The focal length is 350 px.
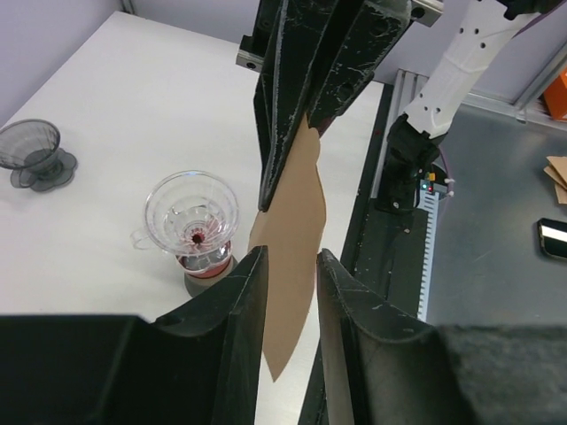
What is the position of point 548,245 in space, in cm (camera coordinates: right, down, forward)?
(47.8, 6.0, 62.7)

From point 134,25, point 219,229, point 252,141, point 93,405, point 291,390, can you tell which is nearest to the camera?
point 93,405

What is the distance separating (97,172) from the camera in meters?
0.642

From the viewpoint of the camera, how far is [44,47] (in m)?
0.724

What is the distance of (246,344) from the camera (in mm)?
83

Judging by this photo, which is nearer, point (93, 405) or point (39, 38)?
point (93, 405)

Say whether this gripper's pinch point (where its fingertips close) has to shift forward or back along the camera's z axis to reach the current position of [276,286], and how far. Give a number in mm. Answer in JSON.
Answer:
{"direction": "forward", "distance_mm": 36}

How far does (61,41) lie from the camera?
0.758 metres

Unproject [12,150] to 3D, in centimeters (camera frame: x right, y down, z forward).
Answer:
(-46.9, -10.6, 58.3)

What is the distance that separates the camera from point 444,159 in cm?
69.8

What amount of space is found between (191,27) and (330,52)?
0.901 metres

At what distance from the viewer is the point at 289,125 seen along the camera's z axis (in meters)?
0.176

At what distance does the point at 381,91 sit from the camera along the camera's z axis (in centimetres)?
81.2

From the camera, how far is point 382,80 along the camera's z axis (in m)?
0.878

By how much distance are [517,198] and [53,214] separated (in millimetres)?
872

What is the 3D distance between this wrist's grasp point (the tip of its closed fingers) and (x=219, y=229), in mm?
282

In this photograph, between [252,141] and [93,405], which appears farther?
[252,141]

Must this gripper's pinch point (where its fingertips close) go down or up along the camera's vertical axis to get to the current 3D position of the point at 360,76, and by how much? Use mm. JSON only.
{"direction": "up", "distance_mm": 83}

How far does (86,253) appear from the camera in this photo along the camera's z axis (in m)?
0.566

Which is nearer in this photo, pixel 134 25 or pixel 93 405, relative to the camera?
pixel 93 405

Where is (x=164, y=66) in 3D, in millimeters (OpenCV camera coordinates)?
(-285, -337, 791)

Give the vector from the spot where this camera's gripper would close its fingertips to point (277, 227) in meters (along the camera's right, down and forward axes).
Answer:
(-0.006, -0.011, 0.038)

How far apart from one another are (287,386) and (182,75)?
26.54 inches

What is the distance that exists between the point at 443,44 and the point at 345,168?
0.373 m

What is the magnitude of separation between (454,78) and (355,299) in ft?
1.610

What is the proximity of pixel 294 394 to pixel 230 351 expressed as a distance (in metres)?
0.489

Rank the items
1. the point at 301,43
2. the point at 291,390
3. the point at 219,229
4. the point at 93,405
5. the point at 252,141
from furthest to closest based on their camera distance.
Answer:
the point at 252,141 > the point at 291,390 > the point at 219,229 > the point at 301,43 > the point at 93,405
